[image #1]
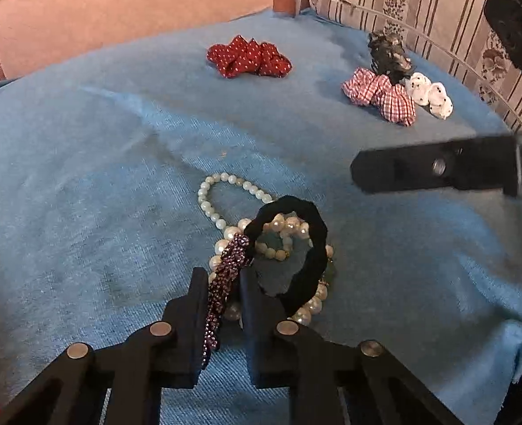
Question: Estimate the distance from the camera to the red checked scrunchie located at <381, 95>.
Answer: Somewhere near 26.8 centimeters.

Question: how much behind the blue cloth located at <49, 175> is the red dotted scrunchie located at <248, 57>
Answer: Roughly 10.7 centimeters farther from the camera.

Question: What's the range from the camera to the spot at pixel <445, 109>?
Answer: I'd say 30.0 centimeters.

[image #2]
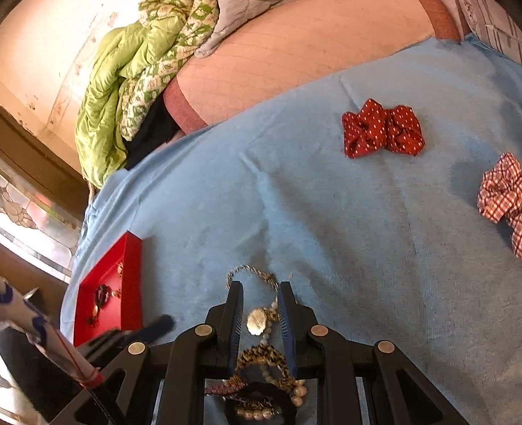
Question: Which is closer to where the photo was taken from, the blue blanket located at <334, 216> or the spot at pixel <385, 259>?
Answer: That's the spot at pixel <385, 259>.

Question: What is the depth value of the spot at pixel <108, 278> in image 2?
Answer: Around 36.5 centimeters.

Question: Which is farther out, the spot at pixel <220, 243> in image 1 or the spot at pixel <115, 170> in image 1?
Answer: It's the spot at pixel <115, 170> in image 1.

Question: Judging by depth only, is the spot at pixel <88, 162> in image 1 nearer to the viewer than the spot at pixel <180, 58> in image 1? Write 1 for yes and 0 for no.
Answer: 1

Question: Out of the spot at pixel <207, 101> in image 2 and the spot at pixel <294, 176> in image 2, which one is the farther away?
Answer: The spot at pixel <207, 101> in image 2, it's more distant.

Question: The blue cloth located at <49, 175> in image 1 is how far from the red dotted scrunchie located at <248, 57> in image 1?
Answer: The distance is about 23.5 centimeters.

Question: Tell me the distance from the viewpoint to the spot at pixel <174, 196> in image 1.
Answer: Around 16.9 centimeters.

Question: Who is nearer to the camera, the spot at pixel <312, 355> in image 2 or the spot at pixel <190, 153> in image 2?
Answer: The spot at pixel <312, 355> in image 2 is the nearer one.

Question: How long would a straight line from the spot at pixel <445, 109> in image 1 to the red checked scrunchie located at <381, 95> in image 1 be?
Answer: Roughly 13.0 centimeters in a straight line.

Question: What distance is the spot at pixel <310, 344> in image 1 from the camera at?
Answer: It's 7.3 centimeters away.

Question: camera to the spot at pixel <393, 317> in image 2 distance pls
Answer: I'd estimate 12.0 centimeters.

